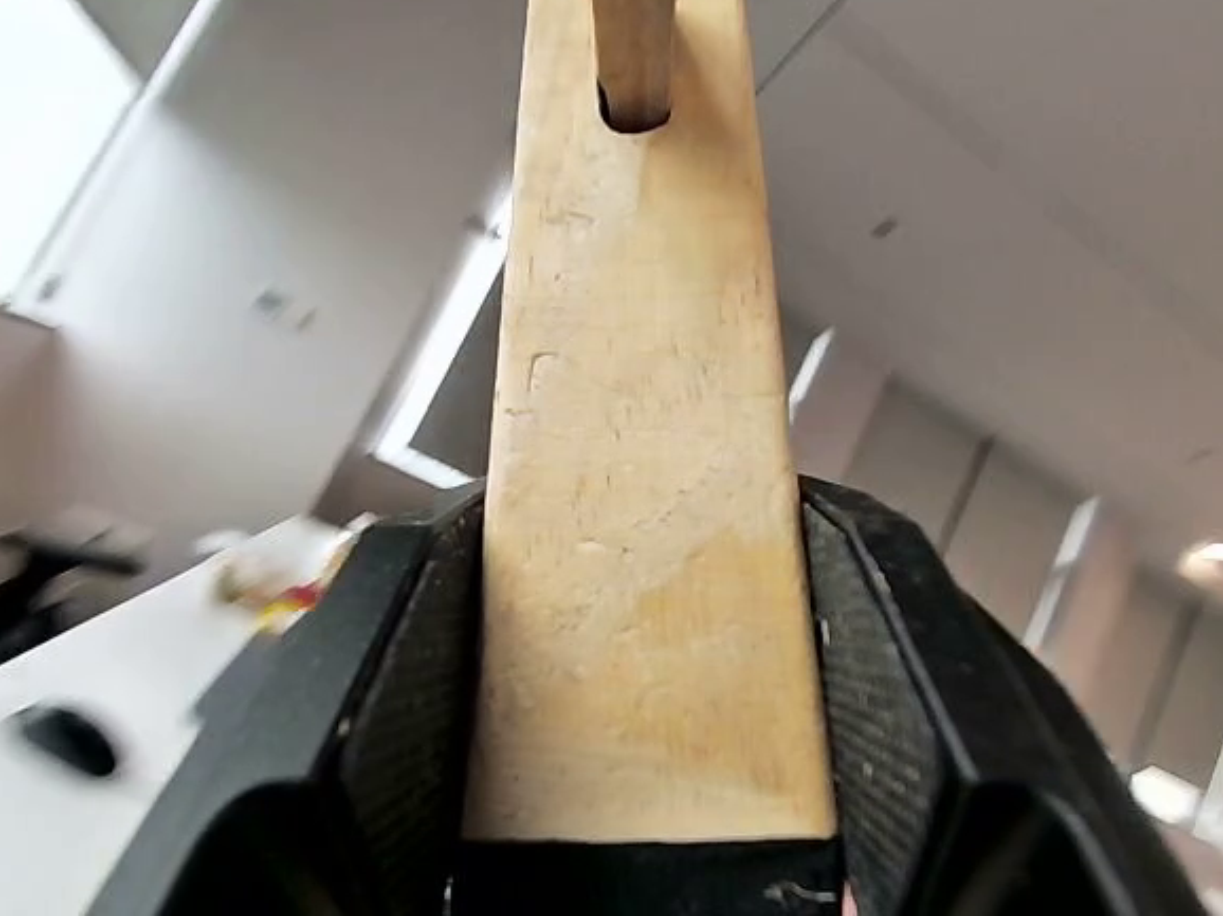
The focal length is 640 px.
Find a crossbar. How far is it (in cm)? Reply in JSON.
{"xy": [633, 7], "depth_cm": 8.4}
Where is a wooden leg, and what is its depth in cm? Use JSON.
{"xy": [642, 430], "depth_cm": 8.5}
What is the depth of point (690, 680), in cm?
7.5
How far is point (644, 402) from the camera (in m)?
0.09
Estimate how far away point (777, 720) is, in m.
0.07
